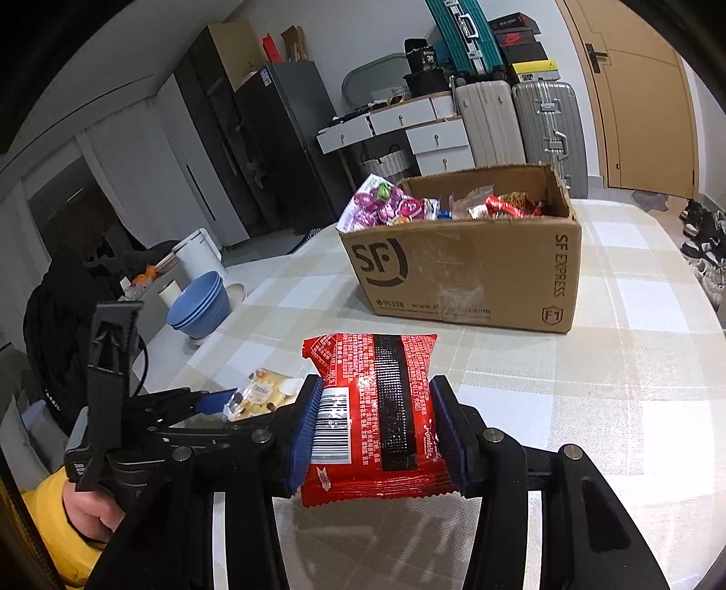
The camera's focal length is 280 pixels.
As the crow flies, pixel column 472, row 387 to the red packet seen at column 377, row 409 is 14 centimetres.
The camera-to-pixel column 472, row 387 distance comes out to 22 centimetres.
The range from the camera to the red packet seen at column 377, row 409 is 10 centimetres.
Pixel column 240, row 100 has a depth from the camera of 176 centimetres.
